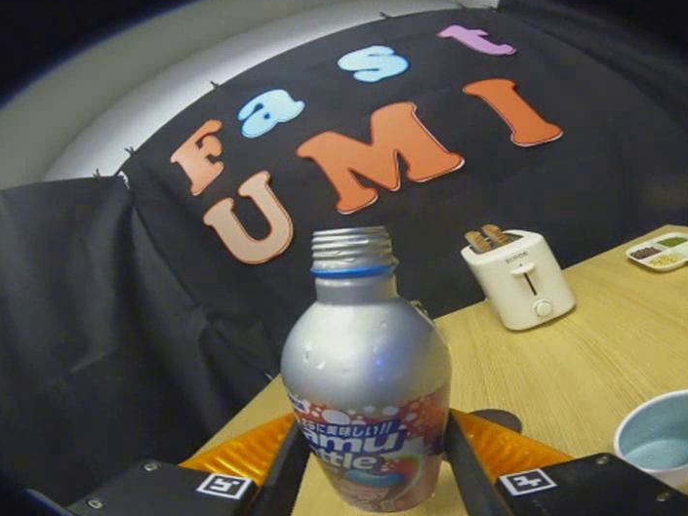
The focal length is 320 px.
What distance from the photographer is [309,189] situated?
35.68 inches

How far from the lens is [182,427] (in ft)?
2.934

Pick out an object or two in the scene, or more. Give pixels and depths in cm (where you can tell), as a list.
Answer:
- silver bottle (365,369): 9.1 cm
- white toaster (520,278): 42.7 cm
- pale wooden table (640,349)
- white divided tray (670,252)
- white cup (675,436)

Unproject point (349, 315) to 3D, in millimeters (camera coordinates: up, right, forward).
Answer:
(-21, 2, 101)

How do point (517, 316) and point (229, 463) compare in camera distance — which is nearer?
point (229, 463)

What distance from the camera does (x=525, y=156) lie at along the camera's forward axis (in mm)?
682

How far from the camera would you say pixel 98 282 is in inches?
36.47

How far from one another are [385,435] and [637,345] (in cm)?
35.5

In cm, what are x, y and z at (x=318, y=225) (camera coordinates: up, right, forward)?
(10.8, -7.4, 92.2)

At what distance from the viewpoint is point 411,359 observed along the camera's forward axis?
3.71 inches

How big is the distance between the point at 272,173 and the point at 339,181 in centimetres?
21.7

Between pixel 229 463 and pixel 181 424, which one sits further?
pixel 181 424

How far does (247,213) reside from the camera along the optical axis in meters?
0.992

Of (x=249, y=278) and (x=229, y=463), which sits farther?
(x=249, y=278)

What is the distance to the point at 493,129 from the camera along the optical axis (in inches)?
27.44

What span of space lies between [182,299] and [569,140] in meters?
1.390

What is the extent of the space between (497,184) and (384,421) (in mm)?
787

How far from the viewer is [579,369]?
275 millimetres
